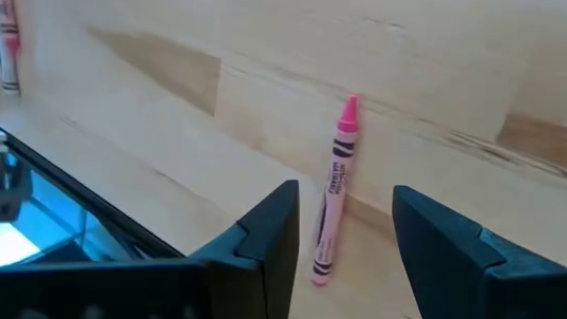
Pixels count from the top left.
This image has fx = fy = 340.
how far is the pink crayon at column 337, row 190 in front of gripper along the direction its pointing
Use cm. 4.0 cm
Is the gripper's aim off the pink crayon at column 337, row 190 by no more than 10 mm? no
